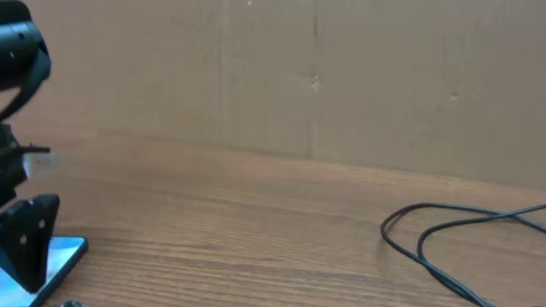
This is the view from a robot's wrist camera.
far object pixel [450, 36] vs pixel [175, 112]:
Pixel [175, 112]
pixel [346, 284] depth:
15.1 inches
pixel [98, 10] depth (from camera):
27.7 inches
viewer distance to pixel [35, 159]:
15.9 inches
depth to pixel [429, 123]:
22.7 inches
